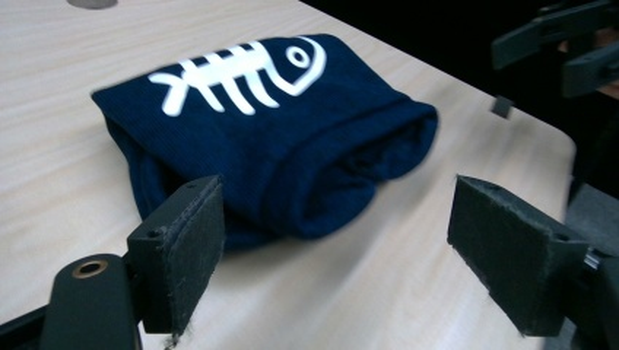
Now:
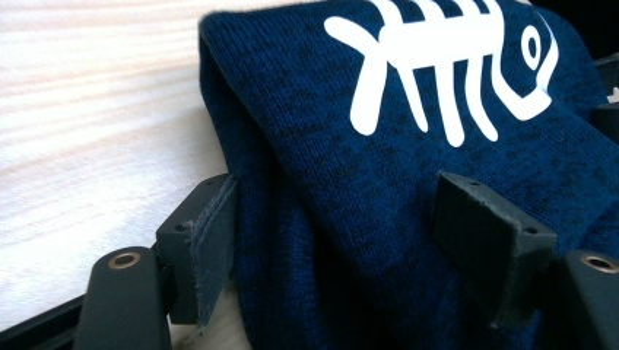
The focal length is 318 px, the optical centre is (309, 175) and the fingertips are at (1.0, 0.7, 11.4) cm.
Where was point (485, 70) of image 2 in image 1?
[262, 76]
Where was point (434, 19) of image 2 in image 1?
[216, 62]
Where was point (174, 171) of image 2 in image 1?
[102, 172]
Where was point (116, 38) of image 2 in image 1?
[60, 121]
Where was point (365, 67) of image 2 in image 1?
[173, 90]
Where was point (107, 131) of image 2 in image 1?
[62, 164]
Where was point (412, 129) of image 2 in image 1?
[210, 111]
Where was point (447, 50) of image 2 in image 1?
[227, 73]
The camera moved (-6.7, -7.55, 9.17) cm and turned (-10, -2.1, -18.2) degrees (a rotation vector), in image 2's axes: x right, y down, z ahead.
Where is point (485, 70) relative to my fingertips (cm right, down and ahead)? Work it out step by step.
Match in image 1: (262, 76)
Lens distortion: small
Without the rotation = (262, 76) rotated by (10, 2.1, 18.2) degrees = (315, 3)
Parallax in x = 315 - 485 = -170 px
Pixels from centre = 315 - 309 = 6 px
Depth = (focal length * move right - pixels from centre * move ahead) / parallax = (318 * (-6.7) - 6 * 9.17) / (-170) = (-2130.6 - 55.02) / (-170) = -2185.62 / (-170) = 12.9 cm
Right of the camera = (x - centre x) * depth / focal length = (485 - 309) * 12.9 / 318 = 7.1 cm
Down from the camera = (y - centre y) * depth / focal length = (70 - 175) * 12.9 / 318 = -4.3 cm
Offset = (right, down, depth) - fingertips = (7.1, -4.3, 12.9) - (1.0, 0.7, 11.4) = (6.1, -5.0, 1.5) cm
Between the fingers? no
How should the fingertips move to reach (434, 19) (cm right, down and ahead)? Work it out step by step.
Match in image 1: (216, 62)
Lens distortion: small
Without the rotation = (216, 62) rotated by (10, 2.1, 18.2) degrees = (273, -28)
Parallax in x = 273 - 434 = -161 px
Pixels from centre = 273 - 309 = -36 px
Depth = (focal length * move right - pixels from centre * move ahead) / parallax = (318 * (-6.7) - (-36) * 9.17) / (-161) = (-2130.6 - (-330.12)) / (-161) = -1800.48 / (-161) = 11.2 cm
Right of the camera = (x - centre x) * depth / focal length = (434 - 309) * 11.2 / 318 = 4.4 cm
Down from the camera = (y - centre y) * depth / focal length = (19 - 175) * 11.2 / 318 = -5.5 cm
Offset = (right, down, depth) - fingertips = (4.4, -5.5, 11.2) - (1.0, 0.7, 11.4) = (3.4, -6.2, -0.2) cm
Between the fingers? no
